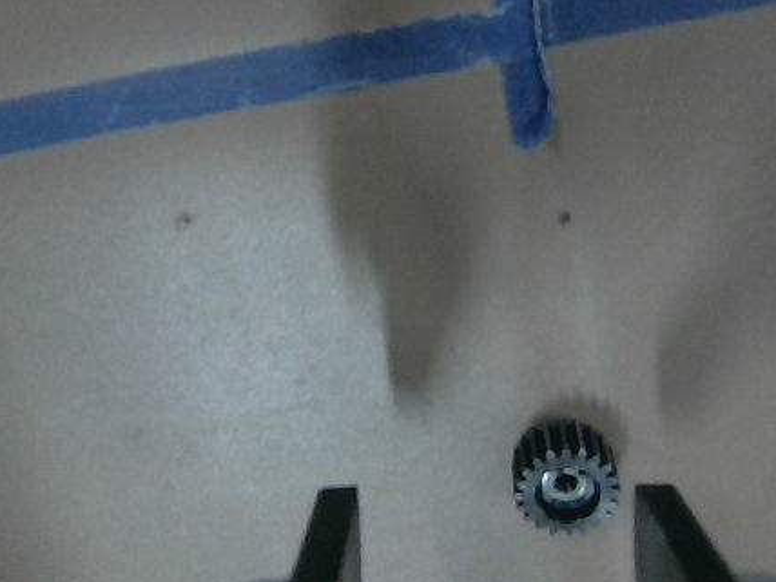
How far in front of the end effector tip, along its axis, is the small dark toothed bearing gear at pixel (564, 463)?
Still 1.4 centimeters.

Tell me which way, left or right, the TCP should go for the small dark toothed bearing gear at pixel (564, 463).
Hmm, right.

How much up or down, in end-effector terms, separates the jaws' aim from the small dark toothed bearing gear at pixel (564, 463)?
You need 0.8 centimeters up.

